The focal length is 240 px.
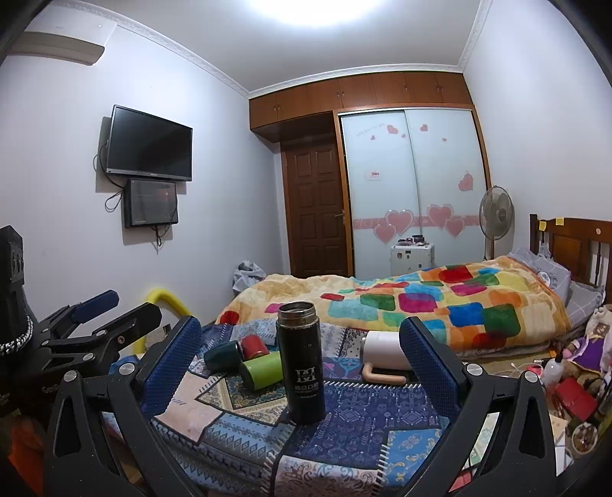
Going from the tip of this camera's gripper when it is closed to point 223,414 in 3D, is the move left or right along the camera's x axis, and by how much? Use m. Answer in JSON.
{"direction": "left", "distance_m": 0.137}

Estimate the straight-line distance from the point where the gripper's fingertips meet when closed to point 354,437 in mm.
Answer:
296

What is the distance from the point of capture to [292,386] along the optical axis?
31.1cm

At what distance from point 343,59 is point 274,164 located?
1749 mm

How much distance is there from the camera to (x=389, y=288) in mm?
1004

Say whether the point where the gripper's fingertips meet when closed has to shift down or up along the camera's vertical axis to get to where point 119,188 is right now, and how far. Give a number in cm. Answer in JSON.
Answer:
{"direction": "up", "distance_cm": 42.5}

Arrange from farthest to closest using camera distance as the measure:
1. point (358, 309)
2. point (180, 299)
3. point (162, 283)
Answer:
point (180, 299)
point (162, 283)
point (358, 309)

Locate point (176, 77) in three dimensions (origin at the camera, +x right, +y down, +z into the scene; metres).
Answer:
(-1.005, -1.456, 1.345)

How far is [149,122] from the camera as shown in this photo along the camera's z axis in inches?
44.75

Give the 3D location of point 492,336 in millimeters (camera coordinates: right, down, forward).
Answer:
(678, 288, 583)

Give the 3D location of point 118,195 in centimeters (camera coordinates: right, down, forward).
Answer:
(-106.7, -34.8, 106.8)

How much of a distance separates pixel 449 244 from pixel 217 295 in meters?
2.211

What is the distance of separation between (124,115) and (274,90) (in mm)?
1921

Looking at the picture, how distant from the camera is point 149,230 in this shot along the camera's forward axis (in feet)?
4.288

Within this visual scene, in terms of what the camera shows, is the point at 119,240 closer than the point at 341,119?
Yes

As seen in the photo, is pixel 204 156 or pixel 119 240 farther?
pixel 204 156

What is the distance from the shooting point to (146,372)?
2.82 inches

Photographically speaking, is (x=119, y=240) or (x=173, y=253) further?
(x=173, y=253)

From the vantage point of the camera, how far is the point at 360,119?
2.119 meters

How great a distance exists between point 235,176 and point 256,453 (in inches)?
92.64

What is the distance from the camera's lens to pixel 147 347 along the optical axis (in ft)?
3.873

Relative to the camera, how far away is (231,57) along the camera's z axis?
1.618m

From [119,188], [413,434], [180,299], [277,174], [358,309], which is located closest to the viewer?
[413,434]

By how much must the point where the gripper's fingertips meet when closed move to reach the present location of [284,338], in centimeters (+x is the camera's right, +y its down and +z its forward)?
(-2.1, 8.0, 18.2)

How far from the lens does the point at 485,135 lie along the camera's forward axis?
1.583 metres

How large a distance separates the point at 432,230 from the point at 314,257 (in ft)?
5.214

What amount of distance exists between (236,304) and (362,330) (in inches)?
22.39
